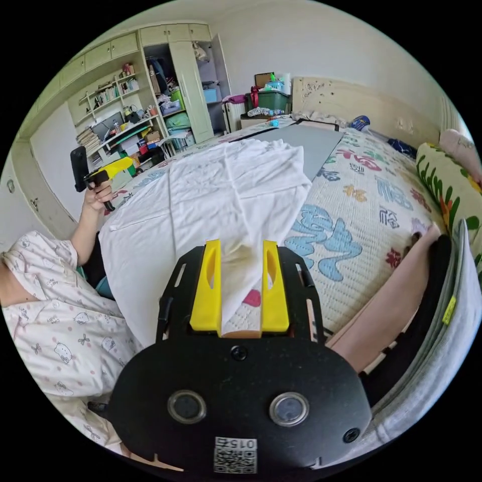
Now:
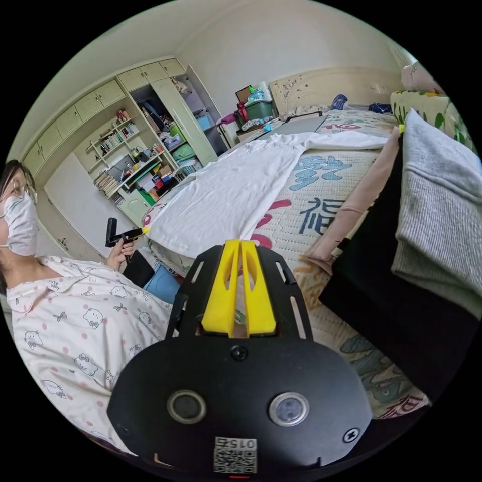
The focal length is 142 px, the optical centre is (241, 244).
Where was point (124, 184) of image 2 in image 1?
[107, 144]
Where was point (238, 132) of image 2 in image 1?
[242, 116]
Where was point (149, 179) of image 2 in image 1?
[134, 143]
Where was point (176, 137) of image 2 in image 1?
[175, 104]
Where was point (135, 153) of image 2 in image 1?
[128, 112]
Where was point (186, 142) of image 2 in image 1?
[184, 111]
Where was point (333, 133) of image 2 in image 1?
[351, 168]
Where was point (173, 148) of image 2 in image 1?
[169, 115]
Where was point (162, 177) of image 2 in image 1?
[148, 144]
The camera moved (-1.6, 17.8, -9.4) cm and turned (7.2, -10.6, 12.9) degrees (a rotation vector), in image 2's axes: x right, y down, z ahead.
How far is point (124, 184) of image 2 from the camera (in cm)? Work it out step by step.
Match in image 1: (107, 144)
Lens distortion: too large to triangulate
Estimated depth ≈ 180.2 cm
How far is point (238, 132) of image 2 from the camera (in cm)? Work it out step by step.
Match in image 1: (242, 116)
Lens distortion: too large to triangulate
Estimated depth ≈ 193.6 cm
